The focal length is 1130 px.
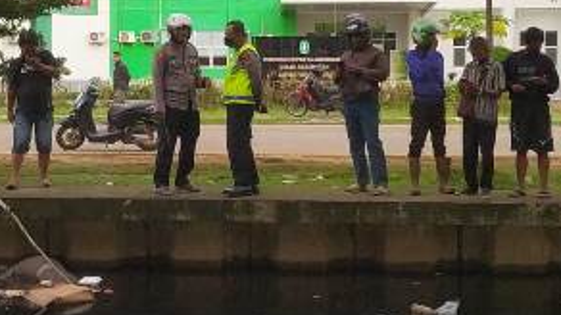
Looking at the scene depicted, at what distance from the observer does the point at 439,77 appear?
10637 mm

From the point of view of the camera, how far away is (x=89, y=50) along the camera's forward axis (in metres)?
42.2

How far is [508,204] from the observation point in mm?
10212

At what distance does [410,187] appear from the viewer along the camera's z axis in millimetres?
11745

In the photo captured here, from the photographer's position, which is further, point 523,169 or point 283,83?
point 283,83

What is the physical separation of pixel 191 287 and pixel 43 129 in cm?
248

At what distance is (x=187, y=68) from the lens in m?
10.4

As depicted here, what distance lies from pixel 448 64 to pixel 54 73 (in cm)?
3553

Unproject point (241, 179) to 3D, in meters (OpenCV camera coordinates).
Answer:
(-0.37, 0.20, 10.45)

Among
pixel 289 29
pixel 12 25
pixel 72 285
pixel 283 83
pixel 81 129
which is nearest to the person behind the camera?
pixel 72 285

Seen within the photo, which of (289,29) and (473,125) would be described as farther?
(289,29)

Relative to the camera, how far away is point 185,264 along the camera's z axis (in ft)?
34.0

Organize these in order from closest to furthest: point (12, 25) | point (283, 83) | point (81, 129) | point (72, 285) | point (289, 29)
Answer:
point (72, 285) < point (12, 25) < point (81, 129) < point (283, 83) < point (289, 29)

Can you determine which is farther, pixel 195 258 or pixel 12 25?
pixel 12 25

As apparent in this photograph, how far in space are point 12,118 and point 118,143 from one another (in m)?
6.04

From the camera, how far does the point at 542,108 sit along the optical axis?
10565mm

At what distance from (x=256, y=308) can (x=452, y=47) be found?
122 feet

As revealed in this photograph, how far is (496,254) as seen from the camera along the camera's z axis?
34.4 ft

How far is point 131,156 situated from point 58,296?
659 cm

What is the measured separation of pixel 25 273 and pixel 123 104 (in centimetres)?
709

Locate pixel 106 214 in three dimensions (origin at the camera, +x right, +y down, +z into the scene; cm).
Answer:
(-157, 51, 1010)

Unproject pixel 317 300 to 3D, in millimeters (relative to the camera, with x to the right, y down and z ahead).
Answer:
(295, 1149, 9201)

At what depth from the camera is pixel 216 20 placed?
42685mm
